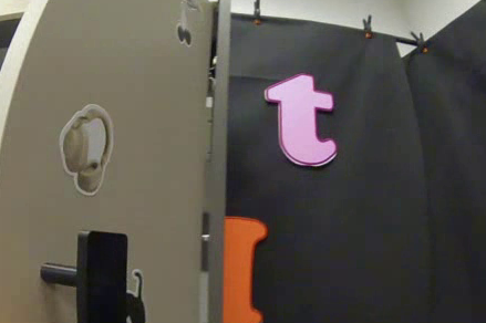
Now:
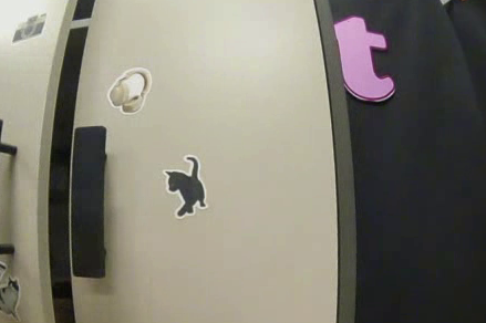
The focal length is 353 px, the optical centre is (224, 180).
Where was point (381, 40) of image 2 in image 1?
[328, 100]
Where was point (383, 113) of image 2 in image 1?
[320, 178]
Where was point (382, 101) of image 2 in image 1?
[321, 165]
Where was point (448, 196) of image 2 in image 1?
[381, 264]
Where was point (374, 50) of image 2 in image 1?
[319, 111]
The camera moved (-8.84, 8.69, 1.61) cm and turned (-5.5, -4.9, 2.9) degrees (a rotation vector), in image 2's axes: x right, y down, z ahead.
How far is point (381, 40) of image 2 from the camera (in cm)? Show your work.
In image 1: (328, 100)
Lens distortion: too large to triangulate
Depth ≈ 79.7 cm
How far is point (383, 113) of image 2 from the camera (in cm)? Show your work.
In image 1: (320, 178)
Lens distortion: too large to triangulate
Depth ≈ 76.4 cm
